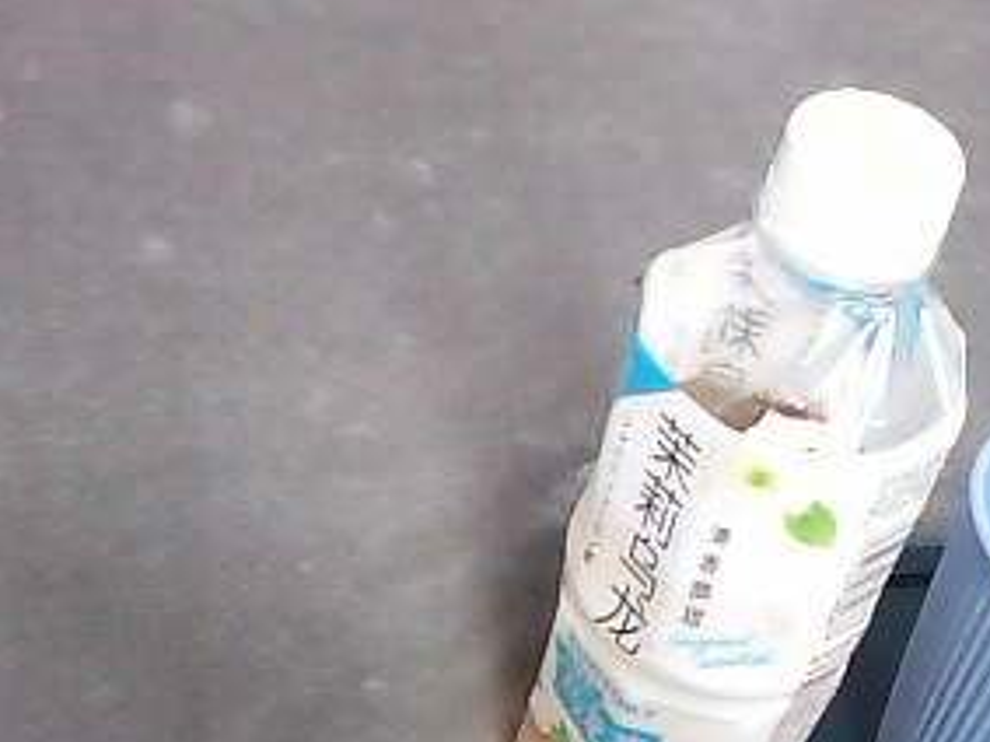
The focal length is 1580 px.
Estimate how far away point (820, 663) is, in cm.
30.9
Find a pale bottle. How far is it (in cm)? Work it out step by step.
Position in the image: (746, 540)
Endpoints: (593, 465), (898, 557)
Apparent size = √((898 − 593)² + (557 − 465)²) = 319 px
Actual size ≈ 5.9 cm
Depth = focal length × actual size / apparent size = 1580 × 5.9 / 319 = 29.2 cm
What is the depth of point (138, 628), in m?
0.404
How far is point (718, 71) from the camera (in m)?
0.629
